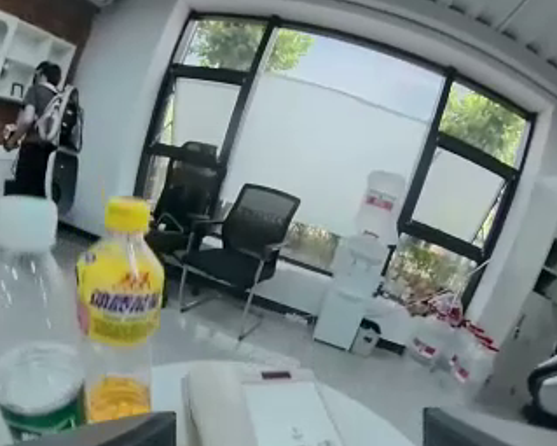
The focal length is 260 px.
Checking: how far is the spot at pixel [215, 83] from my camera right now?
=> 2.59 m
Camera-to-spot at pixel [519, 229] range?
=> 1.70 m
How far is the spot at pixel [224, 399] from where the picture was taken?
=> 0.20 m
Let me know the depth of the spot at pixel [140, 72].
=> 2.38 m
